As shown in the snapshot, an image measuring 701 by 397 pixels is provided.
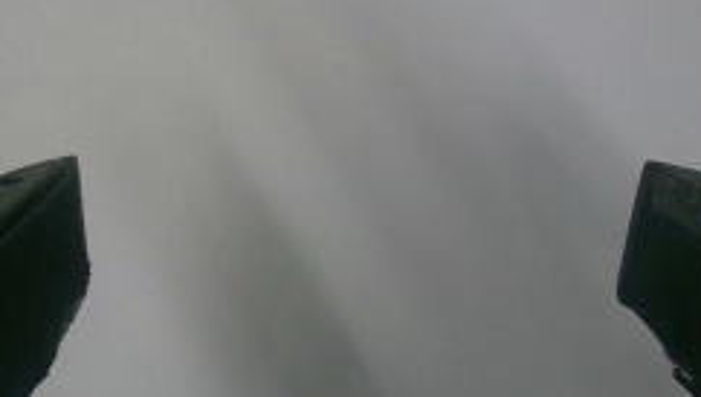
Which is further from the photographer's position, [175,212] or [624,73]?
[624,73]

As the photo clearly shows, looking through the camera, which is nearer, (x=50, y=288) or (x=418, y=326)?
(x=50, y=288)

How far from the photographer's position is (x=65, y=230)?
0.269 ft

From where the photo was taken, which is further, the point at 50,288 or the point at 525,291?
the point at 525,291

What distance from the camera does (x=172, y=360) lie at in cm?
16.6

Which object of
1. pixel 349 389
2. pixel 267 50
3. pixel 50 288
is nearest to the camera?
pixel 50 288

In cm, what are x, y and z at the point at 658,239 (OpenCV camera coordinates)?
(4.1, 0.5, 8.9)

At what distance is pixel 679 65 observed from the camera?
0.670 ft

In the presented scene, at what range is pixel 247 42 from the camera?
7.66 inches

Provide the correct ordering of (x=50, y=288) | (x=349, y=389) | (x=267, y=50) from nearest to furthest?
(x=50, y=288), (x=349, y=389), (x=267, y=50)

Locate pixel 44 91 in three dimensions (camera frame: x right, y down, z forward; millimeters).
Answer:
(-94, -33, 185)

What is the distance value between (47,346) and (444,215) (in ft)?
0.409

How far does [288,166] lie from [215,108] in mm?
29

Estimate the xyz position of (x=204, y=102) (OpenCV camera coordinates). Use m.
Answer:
(-0.045, -0.029, 0.187)

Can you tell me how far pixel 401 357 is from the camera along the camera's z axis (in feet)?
0.562

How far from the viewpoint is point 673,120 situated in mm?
198

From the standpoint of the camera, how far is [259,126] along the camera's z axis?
187 millimetres

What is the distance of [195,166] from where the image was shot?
0.596 feet

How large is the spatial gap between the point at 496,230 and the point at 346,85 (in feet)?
0.202

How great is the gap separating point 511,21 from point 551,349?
101 mm

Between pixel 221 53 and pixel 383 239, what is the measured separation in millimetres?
76

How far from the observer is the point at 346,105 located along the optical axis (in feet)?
0.627

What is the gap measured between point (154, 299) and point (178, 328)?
1.0 cm
